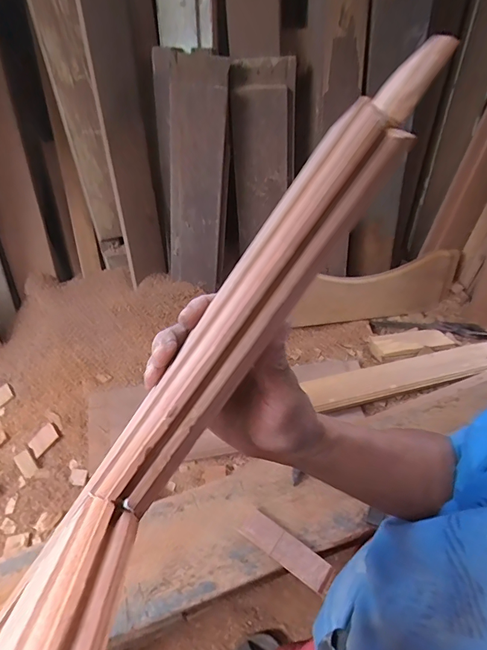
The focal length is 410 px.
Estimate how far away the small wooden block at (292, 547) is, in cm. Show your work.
Edges: (245, 517), (330, 584)
Real size ≈ 18.1 cm
Size in the image = √((330 - 245)² + (584 - 517)²) = 108 px
Depth = focal length × real size / size in the image = 410 × 18.1 / 108 = 68.7 cm
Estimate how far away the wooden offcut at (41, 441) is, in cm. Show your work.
Edges: (31, 451), (56, 427)
Real size ≈ 8.2 cm
Size in the image = √((56 - 31)² + (451 - 427)²) = 35 px
Depth = focal length × real size / size in the image = 410 × 8.2 / 35 = 96.1 cm
